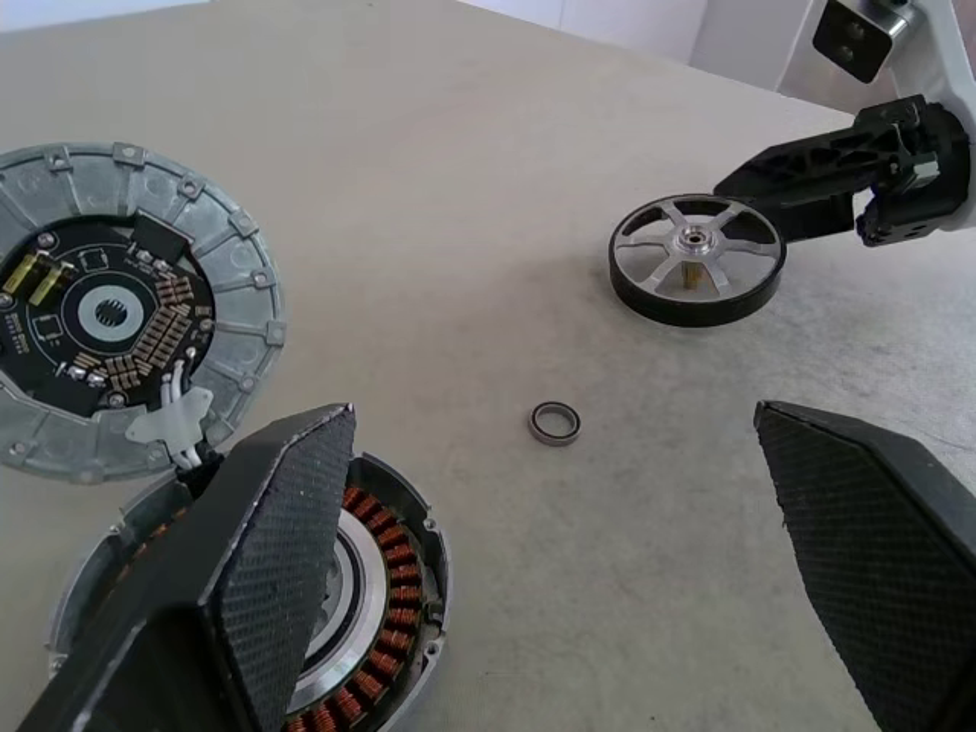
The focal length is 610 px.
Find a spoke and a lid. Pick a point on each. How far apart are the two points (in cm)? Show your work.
Spoke: at (737, 244), depth ≈ 27.2 cm
Lid: at (144, 311), depth ≈ 14.9 cm
Difference in the image plane ≈ 20.4 cm
Depth difference = 27.2 − 14.9 = 12.3 cm
Distance = √(difference in the image plane² + depth difference²) = √(20.4² + 12.3²) = 23.8 cm
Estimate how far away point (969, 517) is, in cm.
6.3
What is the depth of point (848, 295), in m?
0.297
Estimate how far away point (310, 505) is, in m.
0.083
